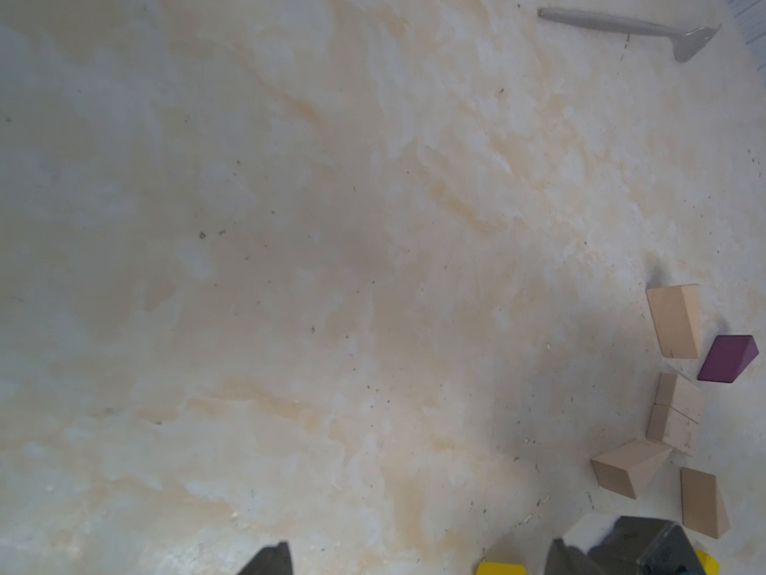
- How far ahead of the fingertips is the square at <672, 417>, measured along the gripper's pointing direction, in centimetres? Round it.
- ~20 cm
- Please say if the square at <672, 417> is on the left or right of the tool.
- right
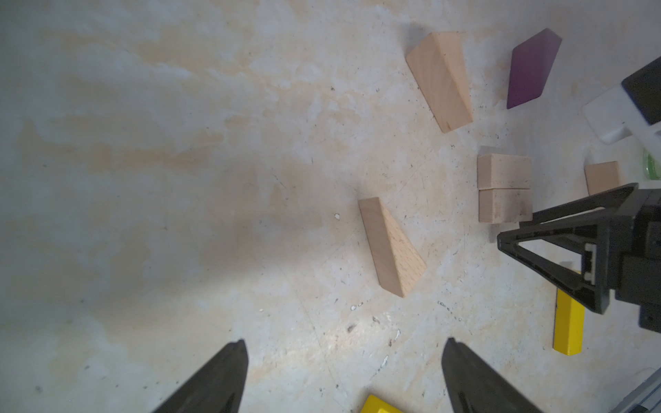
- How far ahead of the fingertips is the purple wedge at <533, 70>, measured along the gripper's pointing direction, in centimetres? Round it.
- ~18 cm
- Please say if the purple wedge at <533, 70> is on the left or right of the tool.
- right
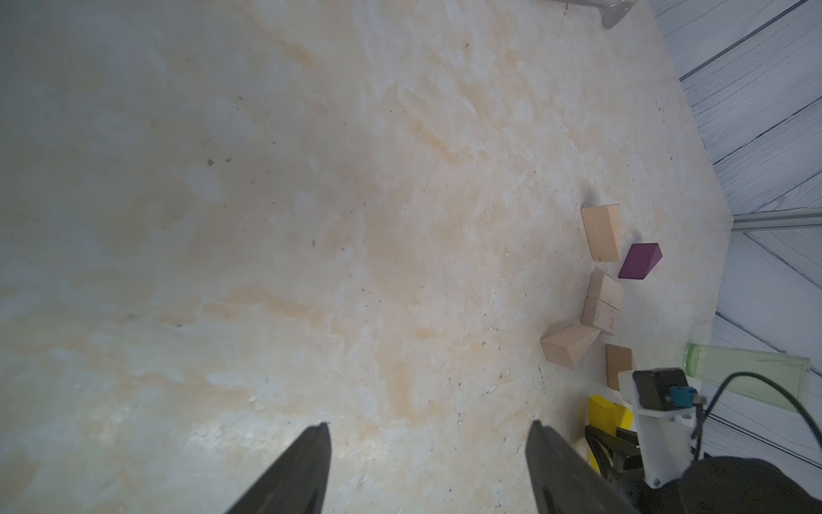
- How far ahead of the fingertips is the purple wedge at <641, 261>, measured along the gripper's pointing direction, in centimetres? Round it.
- ~27 cm
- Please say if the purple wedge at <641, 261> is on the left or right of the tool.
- right
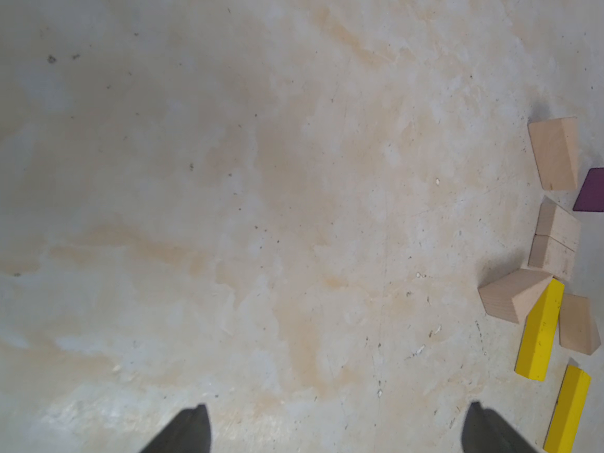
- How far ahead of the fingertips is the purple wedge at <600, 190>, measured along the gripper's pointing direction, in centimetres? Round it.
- ~27 cm
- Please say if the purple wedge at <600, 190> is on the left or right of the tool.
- right
